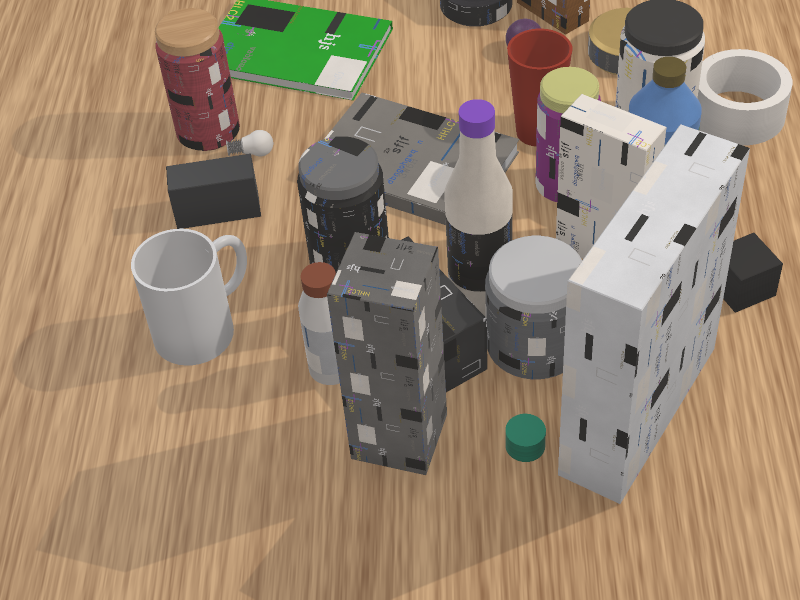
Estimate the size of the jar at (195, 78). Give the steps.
True size: about 15.0 cm
Endpoints: (182, 9), (210, 149)
Size in the image = sqrt((210 - 182)^2 + (149 - 9)^2) = 143 px
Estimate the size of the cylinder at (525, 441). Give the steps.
True size: about 4.0 cm
Endpoints: (525, 414), (525, 461)
Size in the image = 461 - 414 = 47 px
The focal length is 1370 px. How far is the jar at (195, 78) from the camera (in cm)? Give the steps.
Depth = focal length * true size / size in the image = 1370 * 15.0 / 143 = 143.7 cm
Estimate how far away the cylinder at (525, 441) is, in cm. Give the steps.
Depth = focal length * true size / size in the image = 1370 * 4.0 / 47 = 116.6 cm
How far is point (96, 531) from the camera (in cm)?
115.7
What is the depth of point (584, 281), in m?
0.982
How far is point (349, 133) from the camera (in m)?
1.447
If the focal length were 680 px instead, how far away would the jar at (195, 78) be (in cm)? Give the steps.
Depth = focal length * true size / size in the image = 680 * 15.0 / 143 = 71.3 cm
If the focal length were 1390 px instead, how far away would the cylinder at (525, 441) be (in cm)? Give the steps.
Depth = focal length * true size / size in the image = 1390 * 4.0 / 47 = 118.3 cm
